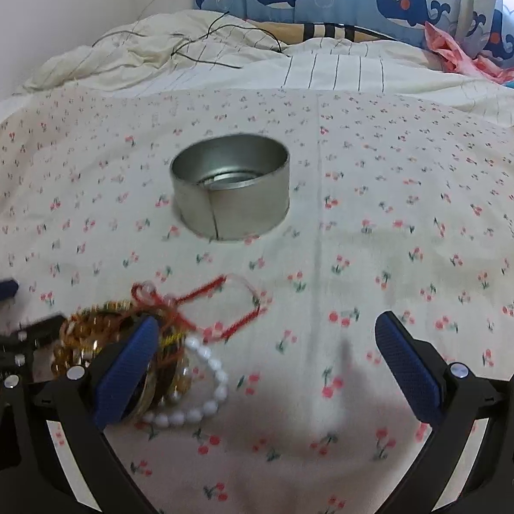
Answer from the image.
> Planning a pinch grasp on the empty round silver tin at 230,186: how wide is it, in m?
Approx. 0.091 m.
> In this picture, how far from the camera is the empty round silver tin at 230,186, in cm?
Approx. 17.4 cm.
